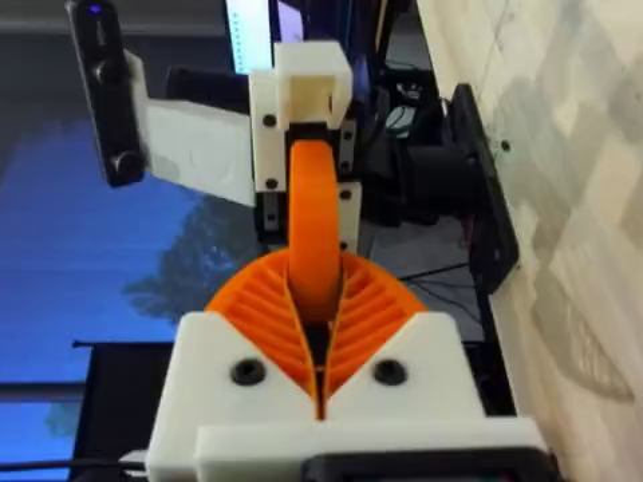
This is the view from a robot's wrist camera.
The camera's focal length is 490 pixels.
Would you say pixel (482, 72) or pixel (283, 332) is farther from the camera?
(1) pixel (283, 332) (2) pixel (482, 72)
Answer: 2
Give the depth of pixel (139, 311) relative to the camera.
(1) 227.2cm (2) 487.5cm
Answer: 1
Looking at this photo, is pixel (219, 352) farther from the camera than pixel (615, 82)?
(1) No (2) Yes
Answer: 1
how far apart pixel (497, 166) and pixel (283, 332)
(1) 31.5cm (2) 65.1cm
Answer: 1
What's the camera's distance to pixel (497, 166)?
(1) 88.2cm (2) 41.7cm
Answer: 2
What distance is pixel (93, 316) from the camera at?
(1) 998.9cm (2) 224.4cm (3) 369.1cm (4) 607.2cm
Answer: 2
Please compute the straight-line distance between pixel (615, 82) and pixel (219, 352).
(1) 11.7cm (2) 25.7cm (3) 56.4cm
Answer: 2
